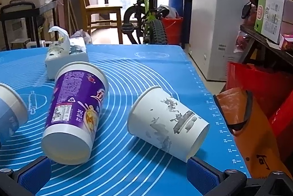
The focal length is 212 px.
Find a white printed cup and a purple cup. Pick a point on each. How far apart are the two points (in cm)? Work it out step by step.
White printed cup: pixel (165, 124), depth ≈ 21.7 cm
Purple cup: pixel (75, 114), depth ≈ 21.8 cm
Gap across the image ≈ 9.4 cm
Depth gap = 21.8 - 21.7 = 0.1 cm
Distance = sqrt(gap across the image^2 + depth gap^2) = sqrt(9.4^2 + 0.1^2) = 9.4 cm
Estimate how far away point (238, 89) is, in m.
0.669
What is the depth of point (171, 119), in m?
0.216
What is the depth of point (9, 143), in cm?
26.1
